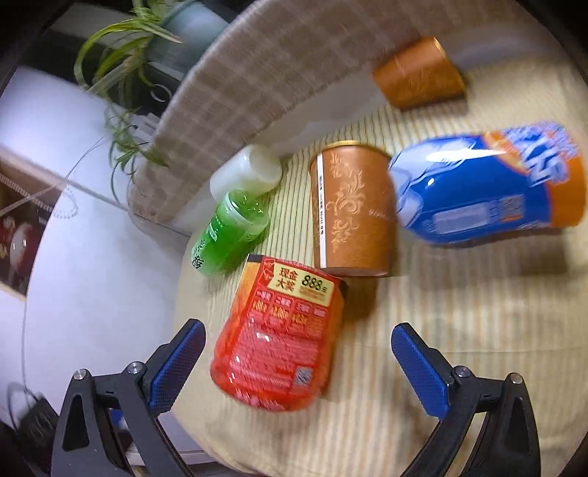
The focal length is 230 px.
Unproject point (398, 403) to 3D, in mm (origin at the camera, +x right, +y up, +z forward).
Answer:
(70, -101, 117)

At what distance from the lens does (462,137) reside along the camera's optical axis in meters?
0.084

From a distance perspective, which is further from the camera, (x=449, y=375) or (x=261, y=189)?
(x=261, y=189)

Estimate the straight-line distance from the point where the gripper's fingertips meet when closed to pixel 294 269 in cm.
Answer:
2.8

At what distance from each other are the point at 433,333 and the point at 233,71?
31.4 centimetres

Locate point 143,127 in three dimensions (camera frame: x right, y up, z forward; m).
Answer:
(-0.416, 0.348, 0.441)

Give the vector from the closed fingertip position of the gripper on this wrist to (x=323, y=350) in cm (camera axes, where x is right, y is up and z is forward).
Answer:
(1.6, -2.3, 0.2)

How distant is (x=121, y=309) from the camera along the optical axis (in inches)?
15.50

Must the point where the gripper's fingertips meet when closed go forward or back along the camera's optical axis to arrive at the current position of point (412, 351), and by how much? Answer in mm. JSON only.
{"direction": "back", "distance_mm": 47}

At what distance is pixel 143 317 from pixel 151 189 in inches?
11.59

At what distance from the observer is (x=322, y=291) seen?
0.450 feet

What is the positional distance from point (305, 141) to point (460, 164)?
0.803ft

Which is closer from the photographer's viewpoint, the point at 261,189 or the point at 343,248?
the point at 343,248

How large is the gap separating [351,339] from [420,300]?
60mm

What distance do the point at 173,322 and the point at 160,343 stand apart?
3.02 inches

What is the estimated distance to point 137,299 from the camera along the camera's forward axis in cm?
43.3

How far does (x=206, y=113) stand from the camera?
0.793 ft

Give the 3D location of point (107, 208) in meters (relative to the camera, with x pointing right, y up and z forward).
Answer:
(-0.469, 0.116, 0.411)

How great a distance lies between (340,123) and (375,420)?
0.319 m

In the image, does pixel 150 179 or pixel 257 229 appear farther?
pixel 150 179

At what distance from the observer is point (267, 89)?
21.3 centimetres

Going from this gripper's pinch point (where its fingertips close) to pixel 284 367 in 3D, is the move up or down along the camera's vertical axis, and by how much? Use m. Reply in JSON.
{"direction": "down", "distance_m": 0.029}

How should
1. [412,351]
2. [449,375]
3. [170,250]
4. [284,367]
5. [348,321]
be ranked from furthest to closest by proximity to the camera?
[170,250] → [348,321] → [284,367] → [412,351] → [449,375]

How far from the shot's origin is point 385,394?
12.6 cm

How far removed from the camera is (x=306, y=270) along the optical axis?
135 mm

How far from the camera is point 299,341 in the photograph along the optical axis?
126mm

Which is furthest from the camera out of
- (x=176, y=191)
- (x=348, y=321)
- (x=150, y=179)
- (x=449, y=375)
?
(x=176, y=191)
